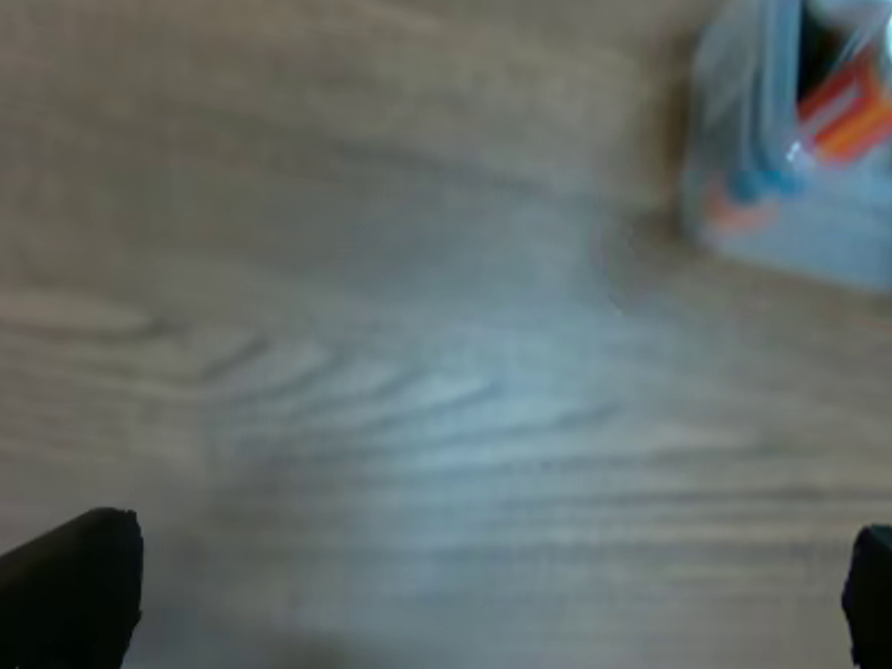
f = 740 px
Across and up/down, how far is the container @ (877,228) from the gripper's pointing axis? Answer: Right: 14.1 centimeters, down: 2.6 centimeters.
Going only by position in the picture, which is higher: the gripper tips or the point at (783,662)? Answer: The gripper tips.
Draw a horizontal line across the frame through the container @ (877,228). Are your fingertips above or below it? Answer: Below.
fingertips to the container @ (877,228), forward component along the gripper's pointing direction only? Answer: 18.2 centimeters.
